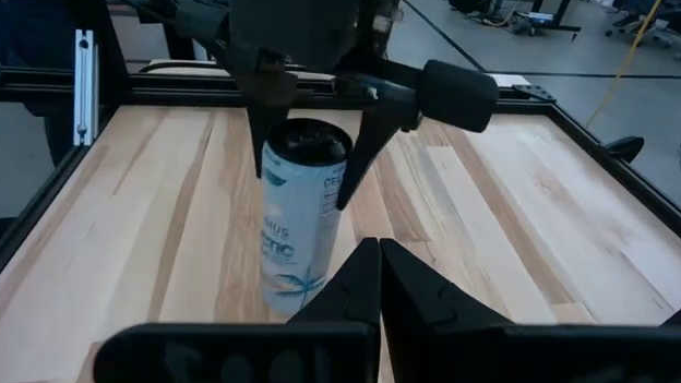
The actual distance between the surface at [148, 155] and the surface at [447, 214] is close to 0.385 m.
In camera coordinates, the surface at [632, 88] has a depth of 3.075 m.
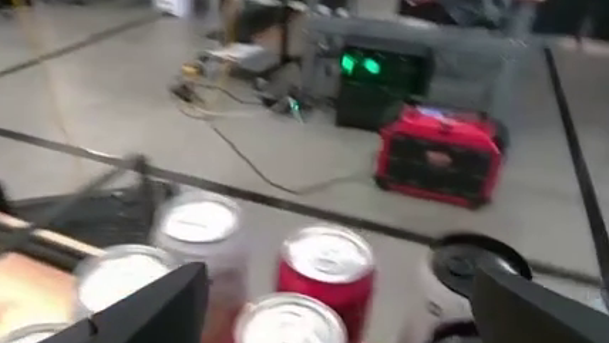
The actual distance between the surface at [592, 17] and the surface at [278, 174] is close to 3.256 m.
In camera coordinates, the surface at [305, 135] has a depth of 2.692 m.
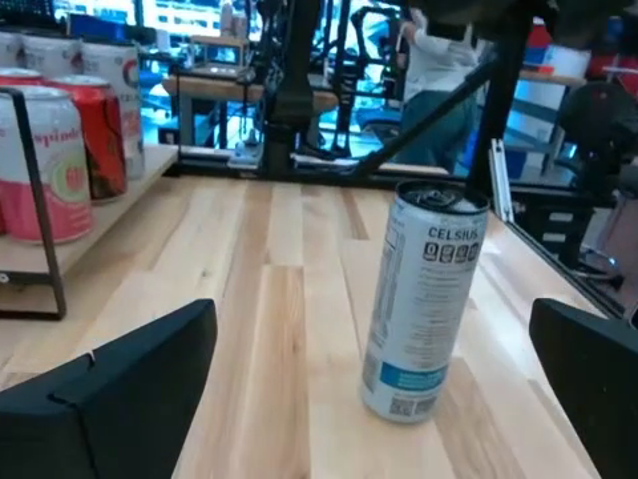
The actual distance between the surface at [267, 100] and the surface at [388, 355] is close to 0.520 m.
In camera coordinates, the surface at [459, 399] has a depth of 0.310 m.
